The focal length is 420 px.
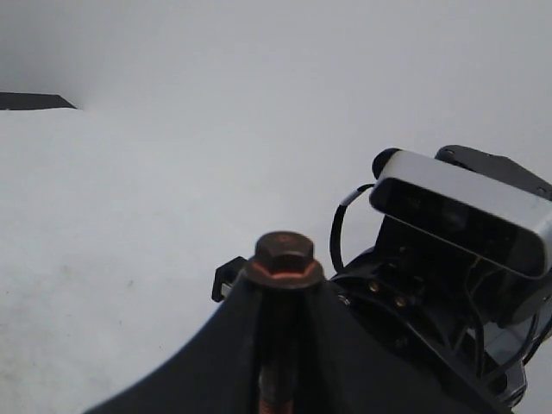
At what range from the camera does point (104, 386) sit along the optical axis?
1.117ft

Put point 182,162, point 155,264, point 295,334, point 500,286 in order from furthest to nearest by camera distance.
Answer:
point 182,162, point 155,264, point 500,286, point 295,334

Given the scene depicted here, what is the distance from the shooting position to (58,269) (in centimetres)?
41.9

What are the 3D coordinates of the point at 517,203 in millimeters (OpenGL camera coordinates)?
(88, -6, -156)

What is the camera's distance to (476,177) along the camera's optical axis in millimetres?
164

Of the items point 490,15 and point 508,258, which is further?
point 490,15

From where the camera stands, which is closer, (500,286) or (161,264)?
(500,286)

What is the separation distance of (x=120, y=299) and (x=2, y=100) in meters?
0.412

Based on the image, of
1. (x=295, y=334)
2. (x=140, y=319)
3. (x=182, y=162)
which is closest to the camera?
(x=295, y=334)

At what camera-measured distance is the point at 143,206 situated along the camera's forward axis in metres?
0.614

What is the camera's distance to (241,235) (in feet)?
2.339

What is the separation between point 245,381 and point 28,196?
505 millimetres

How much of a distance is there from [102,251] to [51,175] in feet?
0.481

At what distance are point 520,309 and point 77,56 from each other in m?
0.750

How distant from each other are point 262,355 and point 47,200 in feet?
1.575

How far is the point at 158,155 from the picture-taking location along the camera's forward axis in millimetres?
743

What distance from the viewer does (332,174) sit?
66.9 cm

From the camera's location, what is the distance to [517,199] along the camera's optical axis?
0.157m

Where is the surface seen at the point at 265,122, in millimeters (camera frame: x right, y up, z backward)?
(-18, 105, -677)

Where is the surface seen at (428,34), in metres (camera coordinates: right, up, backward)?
(0.202, 0.207, -0.574)

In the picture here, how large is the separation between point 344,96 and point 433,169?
48.0 cm

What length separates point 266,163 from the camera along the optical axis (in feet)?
2.276
